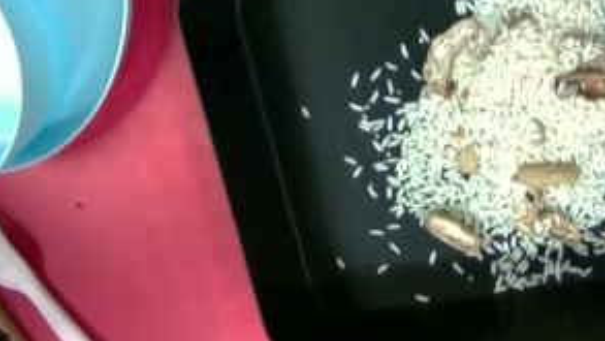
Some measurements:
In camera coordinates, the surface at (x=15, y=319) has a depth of 39.0 centimetres.
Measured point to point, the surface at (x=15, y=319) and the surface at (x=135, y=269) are 8.6 centimetres apart.
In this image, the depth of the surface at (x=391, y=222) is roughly 31.1 centimetres.
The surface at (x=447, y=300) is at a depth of 31.3 centimetres.
